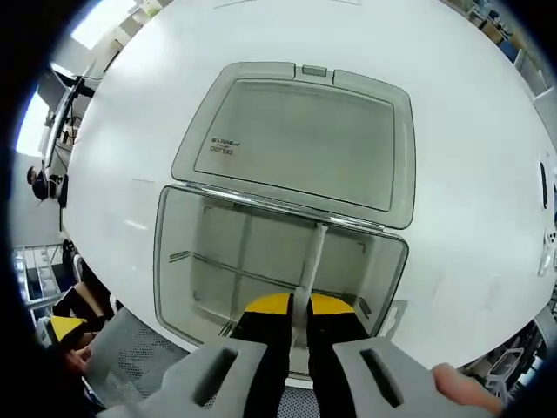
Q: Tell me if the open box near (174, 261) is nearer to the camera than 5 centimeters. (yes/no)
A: No.
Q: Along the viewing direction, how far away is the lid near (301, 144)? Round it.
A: Measured from the camera, the lid near (301, 144) is 12 centimeters away.
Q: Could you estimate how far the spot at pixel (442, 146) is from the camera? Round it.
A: The spot at pixel (442, 146) appears at a camera distance of 13 centimeters.
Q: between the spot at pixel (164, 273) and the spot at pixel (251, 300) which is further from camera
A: Ranking the spot at pixel (164, 273) and the spot at pixel (251, 300) by depth, the farther comes out as the spot at pixel (251, 300).
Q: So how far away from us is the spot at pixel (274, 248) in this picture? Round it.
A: From where the picture was taken, the spot at pixel (274, 248) is about 14 centimeters away.
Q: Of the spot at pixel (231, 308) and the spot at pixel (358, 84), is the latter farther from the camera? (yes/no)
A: No.
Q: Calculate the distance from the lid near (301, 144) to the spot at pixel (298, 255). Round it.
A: As the crow flies, the lid near (301, 144) to the spot at pixel (298, 255) is 8 centimeters.
